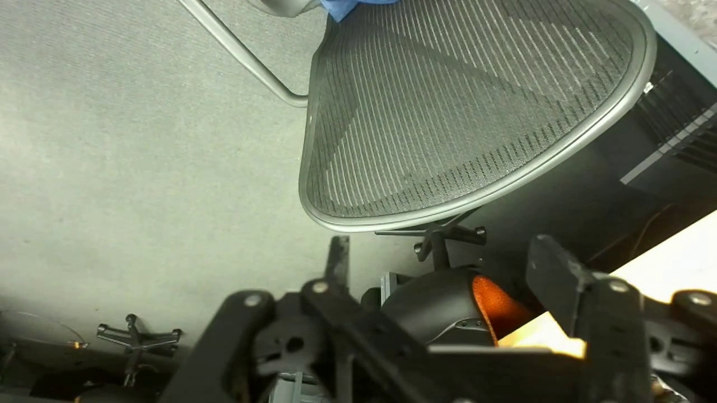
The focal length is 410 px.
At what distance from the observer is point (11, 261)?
103.22 inches

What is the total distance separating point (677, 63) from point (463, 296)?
99.1cm

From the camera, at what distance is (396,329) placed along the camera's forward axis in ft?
0.308

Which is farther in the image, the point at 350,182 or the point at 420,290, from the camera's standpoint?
the point at 420,290

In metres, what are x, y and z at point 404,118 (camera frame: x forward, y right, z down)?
(0.639, 0.068, -0.131)

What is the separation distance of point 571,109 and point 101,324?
12.265 ft

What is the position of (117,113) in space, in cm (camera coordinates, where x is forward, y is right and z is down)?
(172.5, -102.0, -37.4)

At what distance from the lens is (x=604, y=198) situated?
2.066 metres

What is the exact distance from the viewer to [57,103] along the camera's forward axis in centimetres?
169.7

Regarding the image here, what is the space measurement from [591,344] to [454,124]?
0.534 meters

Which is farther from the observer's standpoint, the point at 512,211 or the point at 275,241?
the point at 275,241

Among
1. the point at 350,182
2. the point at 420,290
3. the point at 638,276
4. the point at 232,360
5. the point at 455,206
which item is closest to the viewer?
the point at 232,360

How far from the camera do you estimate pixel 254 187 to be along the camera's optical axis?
2043 mm

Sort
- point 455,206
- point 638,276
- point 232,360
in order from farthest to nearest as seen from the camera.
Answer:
point 638,276 → point 455,206 → point 232,360

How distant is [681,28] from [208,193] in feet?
6.438

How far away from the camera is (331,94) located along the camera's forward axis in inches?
29.16

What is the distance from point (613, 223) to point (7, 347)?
4805mm

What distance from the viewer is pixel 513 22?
22.01 inches

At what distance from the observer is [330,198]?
69.1 centimetres

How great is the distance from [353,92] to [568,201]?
5.777 ft

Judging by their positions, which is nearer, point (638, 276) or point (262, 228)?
point (638, 276)

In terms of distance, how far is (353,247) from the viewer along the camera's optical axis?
2.357m

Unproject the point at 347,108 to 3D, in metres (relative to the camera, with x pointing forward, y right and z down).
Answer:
(0.713, -0.023, -0.163)
